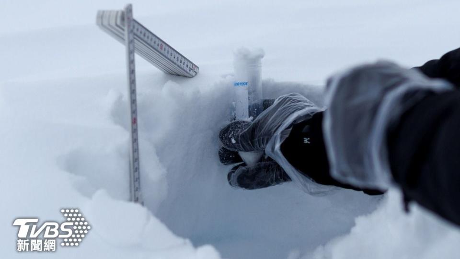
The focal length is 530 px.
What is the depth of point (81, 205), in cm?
47.5
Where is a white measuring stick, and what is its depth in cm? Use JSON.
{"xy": [133, 105], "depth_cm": 51.0}
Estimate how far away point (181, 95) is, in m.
0.60
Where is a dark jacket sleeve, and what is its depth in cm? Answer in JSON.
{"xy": [312, 153], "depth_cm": 56.0}
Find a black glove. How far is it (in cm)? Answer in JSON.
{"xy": [258, 142], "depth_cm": 61.7}
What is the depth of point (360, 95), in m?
0.38
